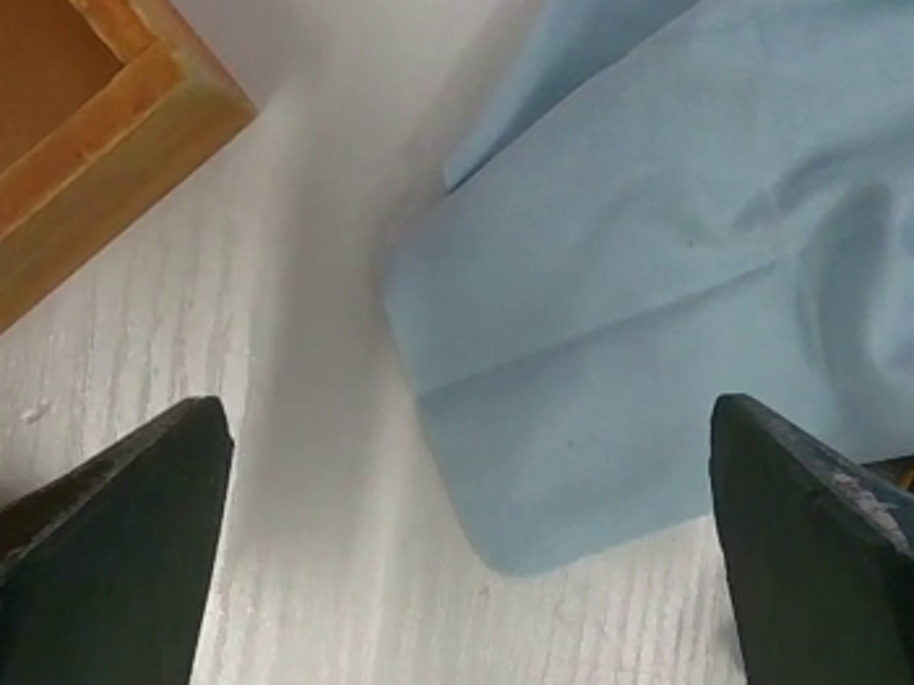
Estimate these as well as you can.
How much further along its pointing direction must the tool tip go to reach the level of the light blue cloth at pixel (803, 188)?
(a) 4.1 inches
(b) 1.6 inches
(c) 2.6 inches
b
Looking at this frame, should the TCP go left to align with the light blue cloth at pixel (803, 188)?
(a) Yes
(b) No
b
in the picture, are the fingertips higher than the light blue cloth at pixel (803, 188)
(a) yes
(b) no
b
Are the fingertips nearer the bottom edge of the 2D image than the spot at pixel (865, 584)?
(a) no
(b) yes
a
